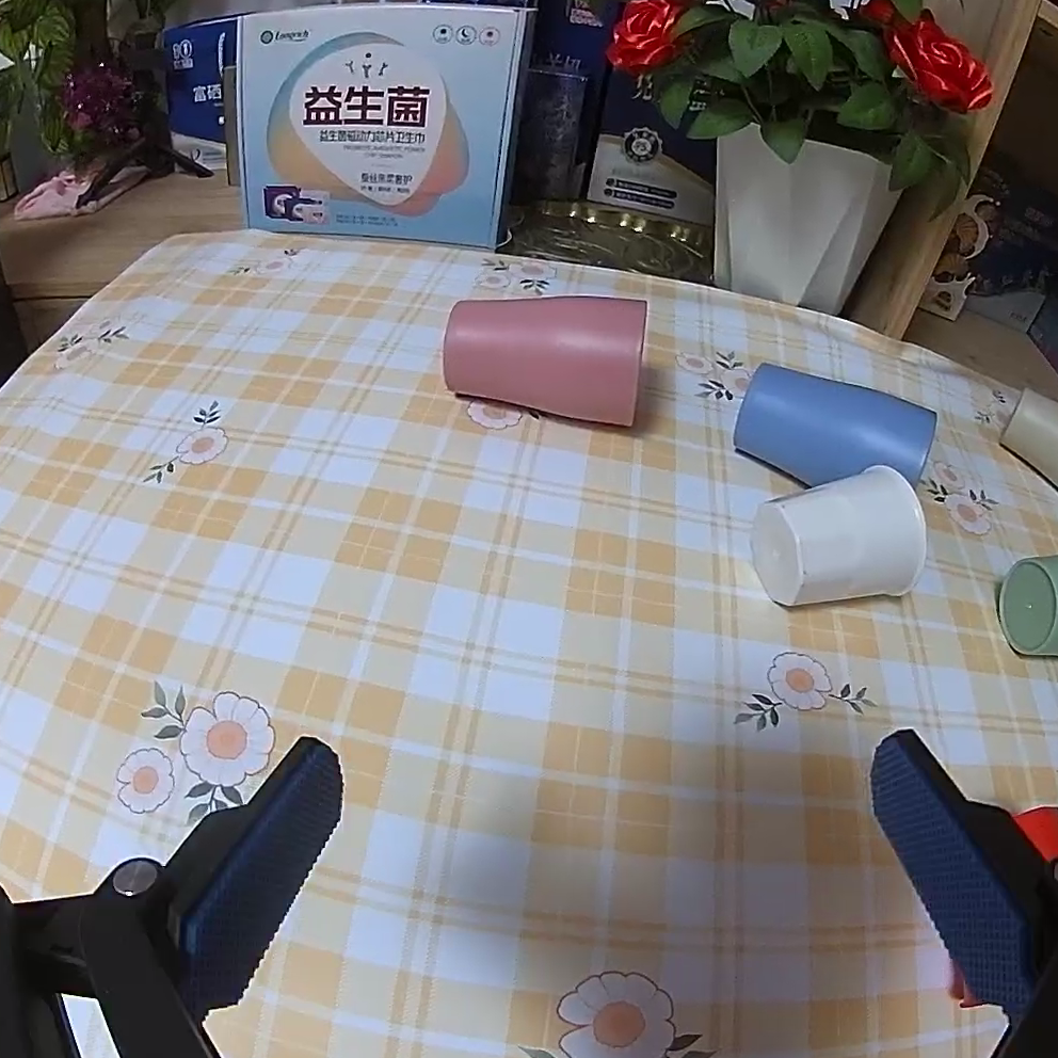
Suppose the red cup @ (562, 353) and the boxed product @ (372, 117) swapped positions. From the camera's view, which side of the boxed product would the red cup @ (562, 353) sit on, left or right?
Left
With a gradient filter shading the lower part of the frame, which of the red cup @ (562, 353) or the boxed product receives heavier shading?
The red cup
Does a push to the right in the image carry the red cup @ (562, 353) toward or away from the boxed product?
Away from
Pulling a blind down over this picture from the top, which disappears first: the red cup @ (562, 353) or the boxed product?
The boxed product
